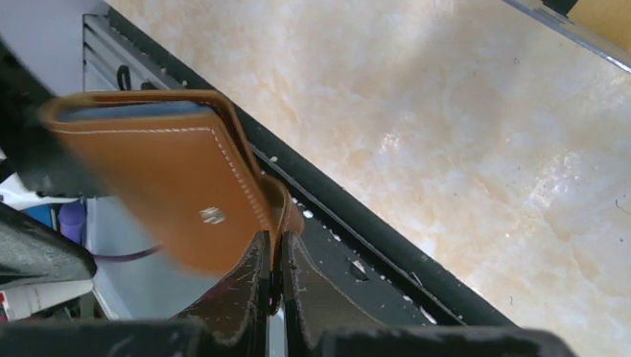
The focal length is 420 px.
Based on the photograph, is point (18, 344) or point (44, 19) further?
point (44, 19)

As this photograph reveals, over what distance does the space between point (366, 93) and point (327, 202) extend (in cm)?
10.1

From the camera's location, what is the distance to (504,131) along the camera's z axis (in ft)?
0.780

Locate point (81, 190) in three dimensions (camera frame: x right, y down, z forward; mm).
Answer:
(-115, 6, 196)

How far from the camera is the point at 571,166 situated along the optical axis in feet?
0.719

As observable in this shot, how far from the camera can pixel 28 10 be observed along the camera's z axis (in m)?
0.554

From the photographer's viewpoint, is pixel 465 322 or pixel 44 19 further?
pixel 44 19

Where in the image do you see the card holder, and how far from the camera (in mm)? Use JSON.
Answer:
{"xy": [162, 178], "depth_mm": 144}

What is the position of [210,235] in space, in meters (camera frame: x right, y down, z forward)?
(-0.042, 0.023, 0.163)

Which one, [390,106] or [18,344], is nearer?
[18,344]

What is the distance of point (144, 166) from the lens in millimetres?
140

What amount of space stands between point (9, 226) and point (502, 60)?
240mm

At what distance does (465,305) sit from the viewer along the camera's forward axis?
28.2 centimetres

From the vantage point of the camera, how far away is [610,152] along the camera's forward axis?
206 millimetres

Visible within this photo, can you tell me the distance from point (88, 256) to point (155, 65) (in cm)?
41.4

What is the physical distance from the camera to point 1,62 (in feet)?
0.558

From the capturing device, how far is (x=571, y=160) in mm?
219

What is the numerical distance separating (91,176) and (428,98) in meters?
0.197

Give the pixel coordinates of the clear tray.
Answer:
(573, 20)
